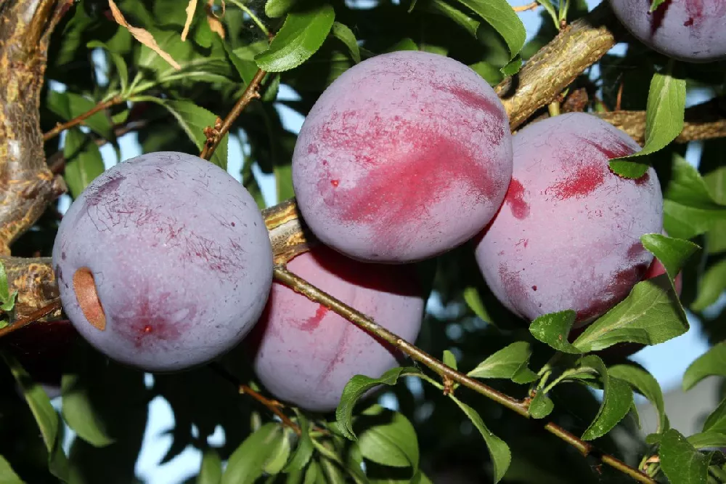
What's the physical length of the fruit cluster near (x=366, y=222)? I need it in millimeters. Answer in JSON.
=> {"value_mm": 164}
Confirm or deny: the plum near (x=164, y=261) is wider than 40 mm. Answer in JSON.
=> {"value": true}
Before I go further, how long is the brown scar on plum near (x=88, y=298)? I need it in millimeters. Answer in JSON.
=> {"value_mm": 17}
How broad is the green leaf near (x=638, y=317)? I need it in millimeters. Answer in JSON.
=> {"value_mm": 15}
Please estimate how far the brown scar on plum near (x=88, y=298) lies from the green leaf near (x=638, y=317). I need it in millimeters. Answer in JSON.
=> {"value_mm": 151}
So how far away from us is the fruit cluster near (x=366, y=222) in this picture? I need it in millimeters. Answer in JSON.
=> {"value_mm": 294}
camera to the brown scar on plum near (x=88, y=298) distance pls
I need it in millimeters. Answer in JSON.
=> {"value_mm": 286}
